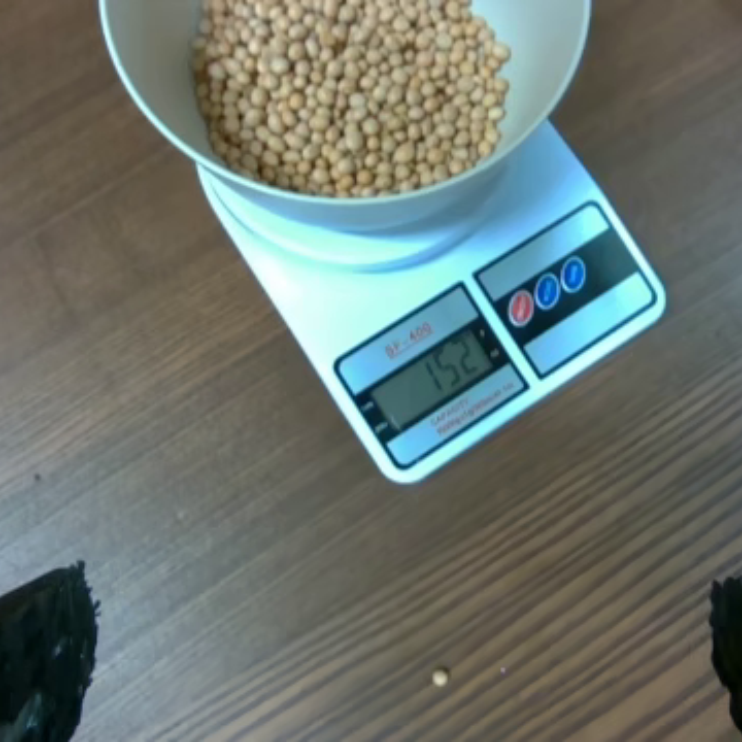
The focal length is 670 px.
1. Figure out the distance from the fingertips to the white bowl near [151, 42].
~23.0 cm
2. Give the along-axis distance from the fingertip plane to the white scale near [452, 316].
~20.2 cm
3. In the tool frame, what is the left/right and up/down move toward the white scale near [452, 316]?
Right 1.4 cm, down 3.4 cm
